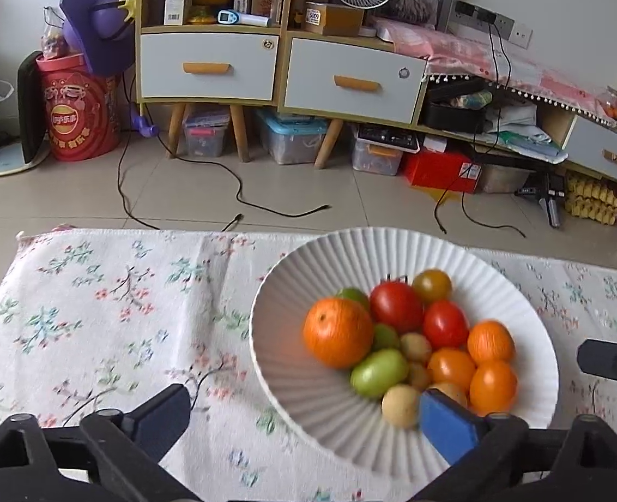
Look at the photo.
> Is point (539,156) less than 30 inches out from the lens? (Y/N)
N
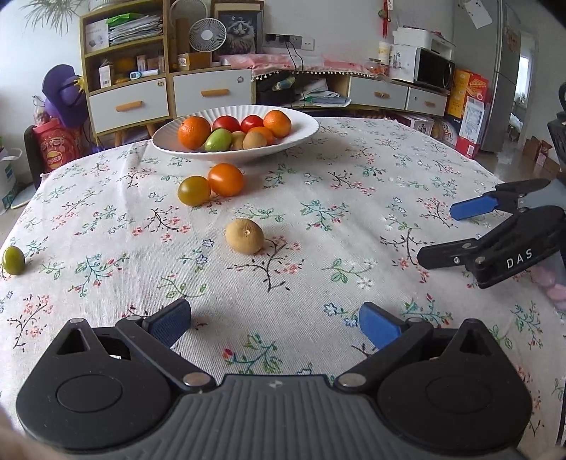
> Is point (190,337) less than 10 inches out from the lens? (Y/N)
Y
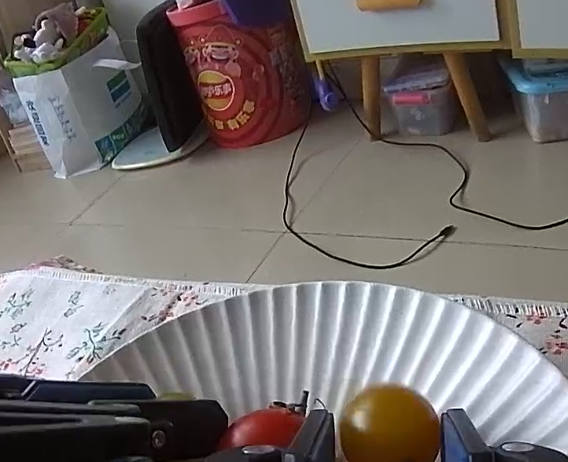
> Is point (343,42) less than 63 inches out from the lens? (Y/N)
Y
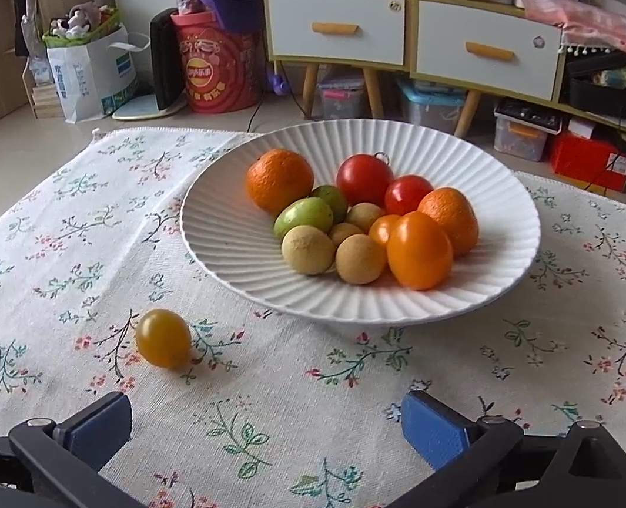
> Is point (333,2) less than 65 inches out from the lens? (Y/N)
Y
